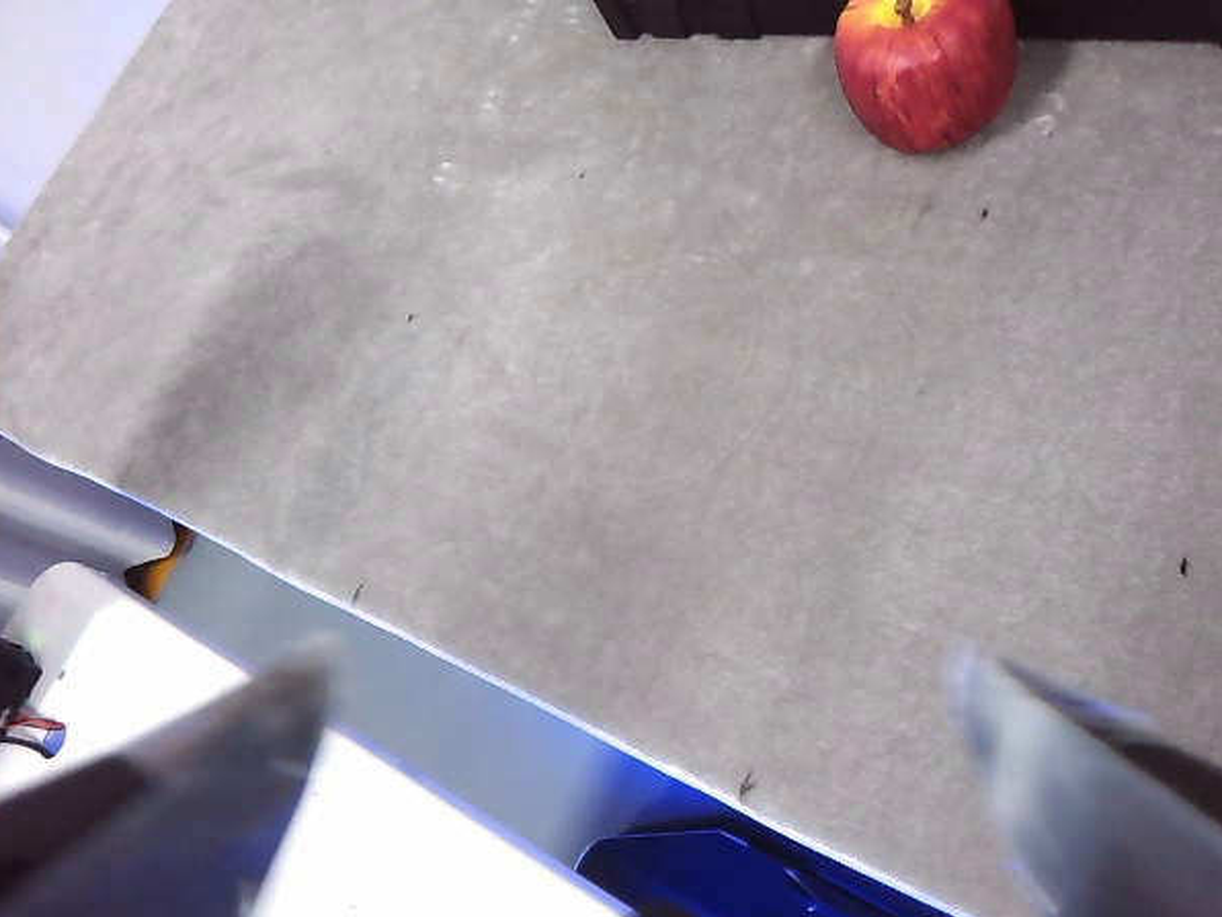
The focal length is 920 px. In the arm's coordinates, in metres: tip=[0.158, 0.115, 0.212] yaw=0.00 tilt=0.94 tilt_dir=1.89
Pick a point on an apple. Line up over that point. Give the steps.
Apple: at (925, 66)
Where the gripper would land: (897, 851)
Gap right in the image ~ 0.055 m
Gap up in the image ~ 0.267 m
Image right, in the arm's axes = (cos(yaw), sin(yaw)) = (cos(0.00), sin(0.00)) = (1.000, 0.000)
Image up, in the arm's axes = (-sin(yaw), cos(yaw)) = (0.000, 1.000)
Move = gap right * image right + gap up * image up = 0.055 * (1.000, 0.000) + 0.267 * (0.000, 1.000) = (0.055, 0.267) m
New position = tip + move = (0.158, 0.115) + (0.055, 0.267) = (0.213, 0.382) m
Length of the move = sqrt(0.055**2 + 0.267**2) = 0.273 m
Already lined up (within 0.02 m)? 0.273 >= 0.02, so no
